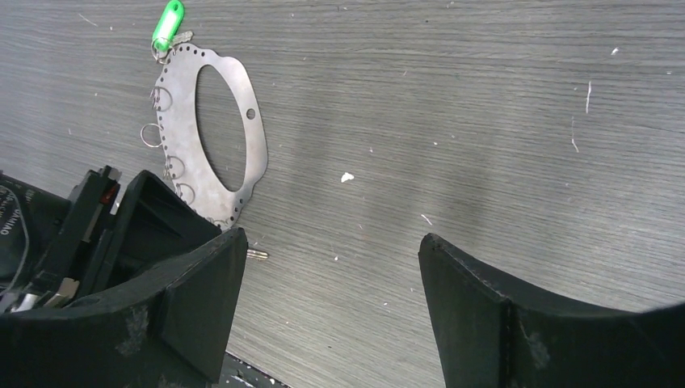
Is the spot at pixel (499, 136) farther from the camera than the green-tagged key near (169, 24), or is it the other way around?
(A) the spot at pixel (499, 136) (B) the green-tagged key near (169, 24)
B
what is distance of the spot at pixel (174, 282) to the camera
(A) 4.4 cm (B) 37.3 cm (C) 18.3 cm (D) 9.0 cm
D
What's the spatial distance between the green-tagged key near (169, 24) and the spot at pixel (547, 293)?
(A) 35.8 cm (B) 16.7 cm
A
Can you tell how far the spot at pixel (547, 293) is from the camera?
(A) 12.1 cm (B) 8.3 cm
B
